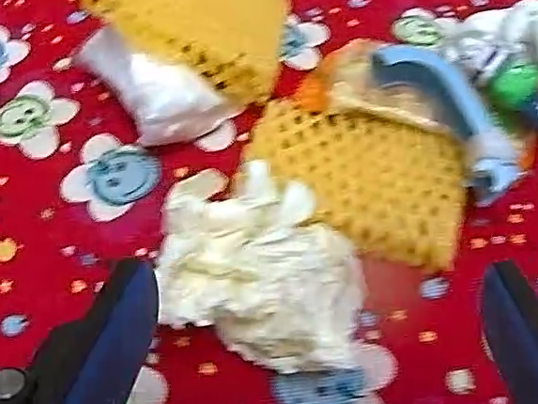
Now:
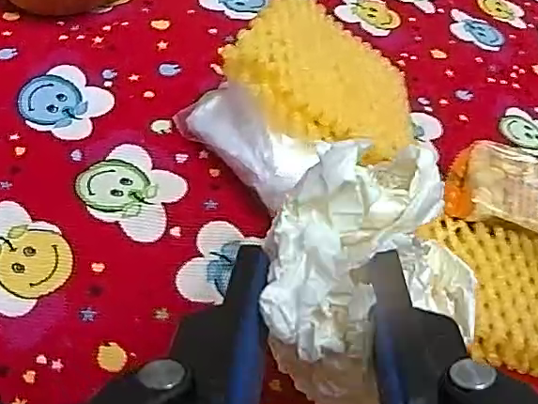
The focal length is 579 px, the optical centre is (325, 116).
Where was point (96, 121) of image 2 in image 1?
[12, 68]
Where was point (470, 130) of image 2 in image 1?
[358, 33]
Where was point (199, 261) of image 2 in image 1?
[81, 169]
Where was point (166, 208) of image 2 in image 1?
[58, 128]
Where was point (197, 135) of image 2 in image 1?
[87, 67]
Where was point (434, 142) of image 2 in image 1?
[317, 47]
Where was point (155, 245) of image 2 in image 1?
[47, 159]
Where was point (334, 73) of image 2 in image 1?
out of view
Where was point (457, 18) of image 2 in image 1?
out of view
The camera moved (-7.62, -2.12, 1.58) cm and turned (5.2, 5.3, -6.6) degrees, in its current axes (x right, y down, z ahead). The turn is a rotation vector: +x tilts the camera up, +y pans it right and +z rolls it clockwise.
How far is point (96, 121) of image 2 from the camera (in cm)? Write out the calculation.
Same point in image 1: (12, 68)
Lens distortion: too large to triangulate
Estimated depth ≈ 21.4 cm
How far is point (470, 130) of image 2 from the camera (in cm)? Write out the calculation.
Same point in image 1: (358, 33)
Lens distortion: small
With the camera's turn undone = (358, 33) rotated by (-5.2, -5.3, 6.6) degrees = (311, 87)
Parallax in x = 311 - 470 = -159 px
Pixels from centre = 311 - 325 = -14 px
Depth = (focal length · move right - pixels from centre · move ahead) / parallax = (579 · (-7.62) - (-14) · 1.58) / (-159) = (-4411.98 - (-22.12)) / (-159) = -4389.86 / (-159) = 27.6 cm
